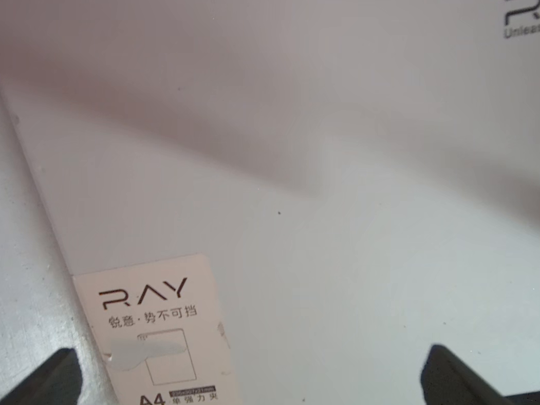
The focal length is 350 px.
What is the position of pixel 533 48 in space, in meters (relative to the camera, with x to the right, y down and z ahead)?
(0.087, -0.049, 0.119)

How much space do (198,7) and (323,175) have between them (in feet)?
0.231

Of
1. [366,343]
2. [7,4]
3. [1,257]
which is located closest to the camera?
[7,4]

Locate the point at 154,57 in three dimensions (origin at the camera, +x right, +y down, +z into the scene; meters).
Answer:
(-0.040, -0.047, 0.114)

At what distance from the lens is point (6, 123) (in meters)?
0.124

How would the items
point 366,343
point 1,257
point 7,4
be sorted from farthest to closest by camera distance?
point 366,343
point 1,257
point 7,4

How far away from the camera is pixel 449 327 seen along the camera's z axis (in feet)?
0.528

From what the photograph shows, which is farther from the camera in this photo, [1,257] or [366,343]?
[366,343]

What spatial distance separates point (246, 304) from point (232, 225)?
36mm

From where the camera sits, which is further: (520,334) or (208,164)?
(520,334)

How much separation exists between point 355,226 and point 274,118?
0.170 ft

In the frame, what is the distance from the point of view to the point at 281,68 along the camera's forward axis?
0.116 metres

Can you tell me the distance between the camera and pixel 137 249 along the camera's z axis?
0.140 metres

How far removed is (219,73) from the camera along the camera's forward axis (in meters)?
0.116

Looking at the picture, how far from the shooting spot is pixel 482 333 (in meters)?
0.163

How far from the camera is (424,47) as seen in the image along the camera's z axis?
0.383 ft

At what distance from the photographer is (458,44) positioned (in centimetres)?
11.7

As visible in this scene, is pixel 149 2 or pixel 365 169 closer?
pixel 149 2

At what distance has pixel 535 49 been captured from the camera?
0.119 m

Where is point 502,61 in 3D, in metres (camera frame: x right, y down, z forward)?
(0.078, -0.045, 0.120)

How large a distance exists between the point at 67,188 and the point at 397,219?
130 millimetres

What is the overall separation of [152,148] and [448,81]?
0.108 meters

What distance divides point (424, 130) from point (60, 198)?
141 mm
